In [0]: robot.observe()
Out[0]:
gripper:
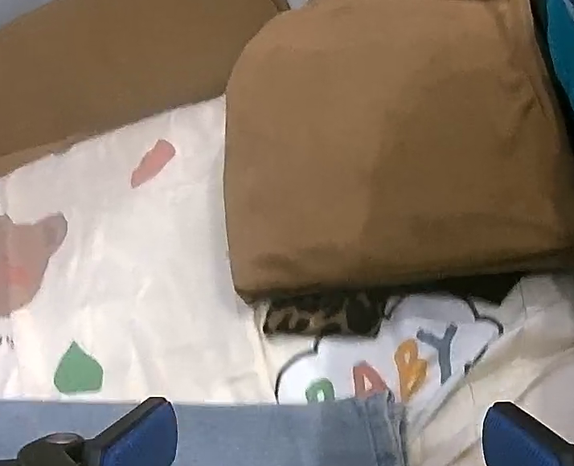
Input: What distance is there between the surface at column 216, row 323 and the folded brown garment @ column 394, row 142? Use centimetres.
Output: Approximately 21.7cm
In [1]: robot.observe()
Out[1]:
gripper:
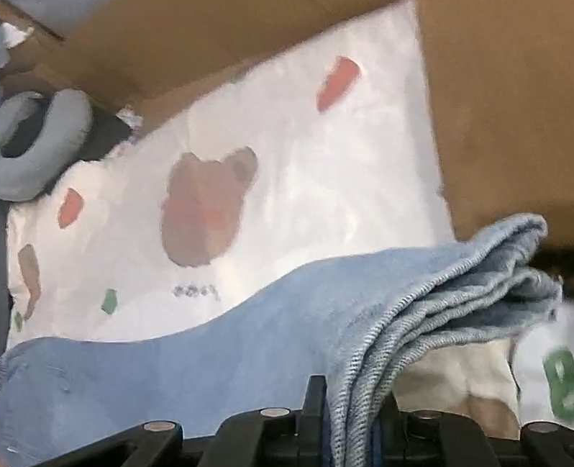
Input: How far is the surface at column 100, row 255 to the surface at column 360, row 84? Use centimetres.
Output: Approximately 51.9cm
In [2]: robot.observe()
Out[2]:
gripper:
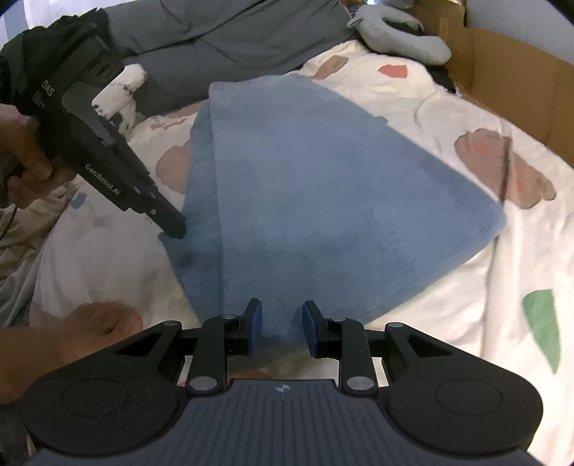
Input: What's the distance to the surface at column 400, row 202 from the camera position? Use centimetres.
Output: Approximately 23.5cm
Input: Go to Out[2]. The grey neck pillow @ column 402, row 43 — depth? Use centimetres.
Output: Approximately 49.6cm
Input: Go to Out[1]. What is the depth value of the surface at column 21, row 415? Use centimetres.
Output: Approximately 75.0cm
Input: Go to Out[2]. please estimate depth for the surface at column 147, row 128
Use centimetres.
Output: Approximately 53.8cm
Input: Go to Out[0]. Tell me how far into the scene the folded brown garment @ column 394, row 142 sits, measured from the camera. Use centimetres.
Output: Approximately 44.0cm
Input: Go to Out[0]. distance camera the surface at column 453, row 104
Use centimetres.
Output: Approximately 44.9cm
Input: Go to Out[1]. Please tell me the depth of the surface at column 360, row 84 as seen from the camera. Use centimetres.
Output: Approximately 58.4cm
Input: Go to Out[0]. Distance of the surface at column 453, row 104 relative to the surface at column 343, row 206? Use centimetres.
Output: Approximately 12.1cm
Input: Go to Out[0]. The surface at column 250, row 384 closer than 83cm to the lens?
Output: Yes
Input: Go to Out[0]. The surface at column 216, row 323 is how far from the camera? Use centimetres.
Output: Approximately 51.6cm
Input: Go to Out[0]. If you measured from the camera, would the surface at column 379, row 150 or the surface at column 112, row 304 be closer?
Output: The surface at column 379, row 150
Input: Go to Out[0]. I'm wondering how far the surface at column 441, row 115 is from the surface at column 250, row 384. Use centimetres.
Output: Approximately 25.8cm
